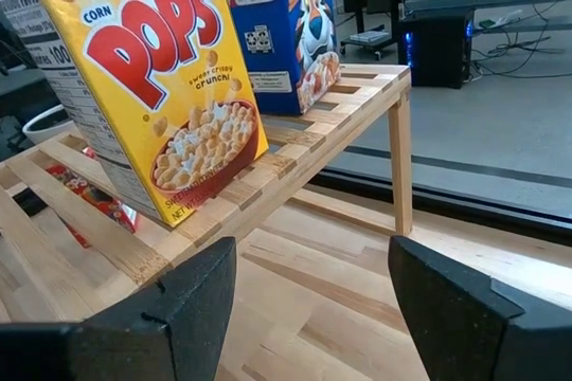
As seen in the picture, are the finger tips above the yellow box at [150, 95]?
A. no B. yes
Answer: A.
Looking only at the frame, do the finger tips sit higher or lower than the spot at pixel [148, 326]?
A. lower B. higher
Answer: B.
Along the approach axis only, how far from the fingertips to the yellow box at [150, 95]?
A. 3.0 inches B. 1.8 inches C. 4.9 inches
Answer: B.
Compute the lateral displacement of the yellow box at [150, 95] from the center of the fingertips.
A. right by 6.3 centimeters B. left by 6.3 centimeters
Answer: B.
